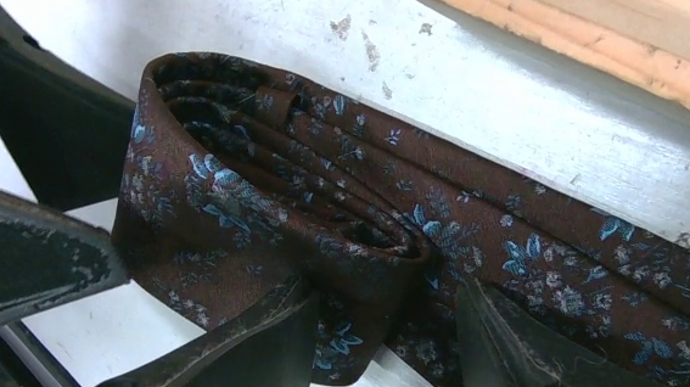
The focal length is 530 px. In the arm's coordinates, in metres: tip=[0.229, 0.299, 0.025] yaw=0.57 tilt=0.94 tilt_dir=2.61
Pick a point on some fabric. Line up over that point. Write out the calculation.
Fabric: pixel (285, 183)
Going straight down, the gripper lands at: (387, 289)
Offset right in the picture ≈ -0.036 m
Offset up in the picture ≈ 0.030 m
Picture right, in the arm's axes = (cos(yaw), sin(yaw)) = (cos(0.57), sin(0.57)) = (0.842, 0.540)
Picture up, in the arm's axes = (-sin(yaw), cos(yaw)) = (-0.540, 0.842)
Move = offset right × picture right + offset up × picture up = -0.036 × (0.842, 0.540) + 0.030 × (-0.540, 0.842) = (-0.047, 0.006) m
Goal = tip + move = (0.229, 0.299) + (-0.047, 0.006) = (0.182, 0.305) m
Distance to move = √((-0.047)² + 0.006²) = 0.047 m
Lined up to begin with (within 0.02 m)? 0.047 ≥ 0.02, so no
